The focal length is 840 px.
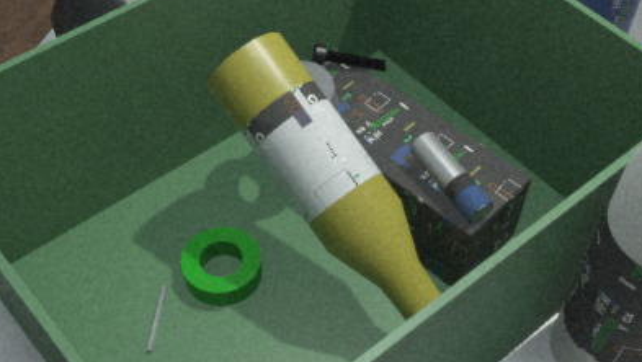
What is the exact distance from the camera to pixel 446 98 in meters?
0.740

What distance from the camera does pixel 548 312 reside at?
58.9cm

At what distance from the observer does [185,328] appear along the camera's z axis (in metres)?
0.601

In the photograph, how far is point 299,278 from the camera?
24.76 inches

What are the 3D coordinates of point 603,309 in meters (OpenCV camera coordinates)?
(0.174, 0.079, 0.506)

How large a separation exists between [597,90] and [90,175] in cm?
37.5

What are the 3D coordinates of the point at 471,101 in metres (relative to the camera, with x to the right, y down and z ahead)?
(0.128, -0.067, 0.714)

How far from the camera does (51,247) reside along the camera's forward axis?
64.7 centimetres

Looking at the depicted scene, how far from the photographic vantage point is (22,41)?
1.722 meters

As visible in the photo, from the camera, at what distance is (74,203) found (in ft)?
2.106

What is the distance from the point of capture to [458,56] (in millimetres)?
698
